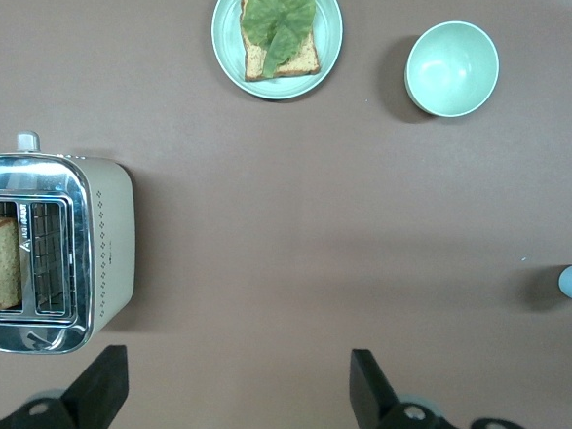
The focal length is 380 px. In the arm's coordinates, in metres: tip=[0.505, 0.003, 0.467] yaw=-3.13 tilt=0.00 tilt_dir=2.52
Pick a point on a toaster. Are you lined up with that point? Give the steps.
Toaster: at (70, 203)
Where the gripper would land: (256, 238)
Error right in the picture ~ -0.217 m
Error up in the picture ~ 0.069 m
Picture right, in the arm's axes = (cos(yaw), sin(yaw)) = (cos(-3.13), sin(-3.13)) = (-1.000, -0.012)
Picture up, in the arm's axes = (-sin(yaw), cos(yaw)) = (0.012, -1.000)
Move = error right * picture right + error up * picture up = -0.217 * (-1.000, -0.012) + 0.069 * (0.012, -1.000) = (0.218, -0.066) m
New position = tip + move = (0.505, 0.003) + (0.218, -0.066) = (0.723, -0.063) m
Distance to move = sqrt(0.218**2 + (-0.066)**2) = 0.228 m
Lined up (within 0.02 m)? 0.228 >= 0.02, so no
